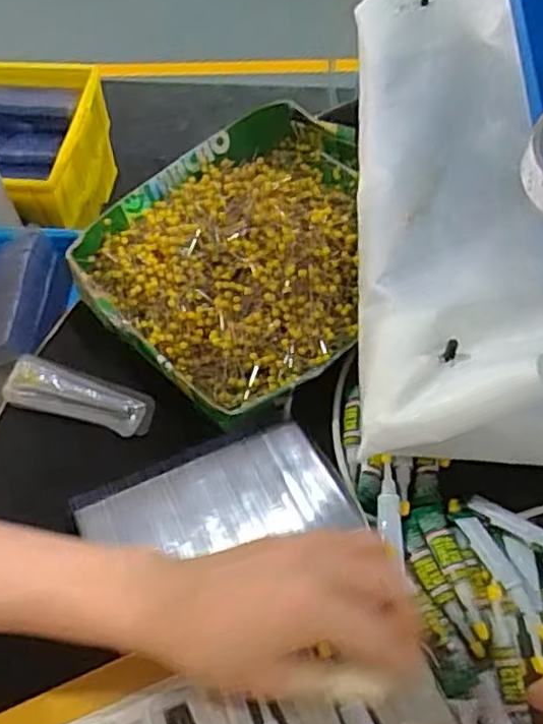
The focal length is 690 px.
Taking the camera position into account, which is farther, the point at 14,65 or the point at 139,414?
the point at 14,65

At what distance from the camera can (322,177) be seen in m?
0.61

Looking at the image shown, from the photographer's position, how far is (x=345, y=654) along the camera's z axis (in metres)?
0.31

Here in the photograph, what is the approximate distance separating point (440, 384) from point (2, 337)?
1.524ft

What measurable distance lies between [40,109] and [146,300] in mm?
1242

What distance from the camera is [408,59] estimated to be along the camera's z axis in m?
0.57

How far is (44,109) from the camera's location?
1552 mm

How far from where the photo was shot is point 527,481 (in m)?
0.45

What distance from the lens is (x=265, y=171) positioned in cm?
56.6

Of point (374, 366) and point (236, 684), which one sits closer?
point (236, 684)

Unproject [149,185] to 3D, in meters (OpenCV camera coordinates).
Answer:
(-0.099, -0.143, 0.565)

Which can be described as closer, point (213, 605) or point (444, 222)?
point (213, 605)

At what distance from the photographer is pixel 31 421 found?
19.00 inches

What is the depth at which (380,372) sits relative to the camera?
0.41m

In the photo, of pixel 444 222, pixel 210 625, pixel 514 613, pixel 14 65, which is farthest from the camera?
pixel 14 65

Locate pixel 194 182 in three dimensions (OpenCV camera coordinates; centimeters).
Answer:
(-6.2, -14.4, 56.3)

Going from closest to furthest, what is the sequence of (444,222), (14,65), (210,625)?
(210,625) → (444,222) → (14,65)

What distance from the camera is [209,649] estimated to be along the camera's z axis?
29.7cm

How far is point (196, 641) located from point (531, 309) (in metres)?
0.25

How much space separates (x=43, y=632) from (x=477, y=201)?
37.0 centimetres

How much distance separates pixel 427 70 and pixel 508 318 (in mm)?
253

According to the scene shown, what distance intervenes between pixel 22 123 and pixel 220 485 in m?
1.38

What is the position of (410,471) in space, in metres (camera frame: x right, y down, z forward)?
(0.089, 0.071, 0.449)
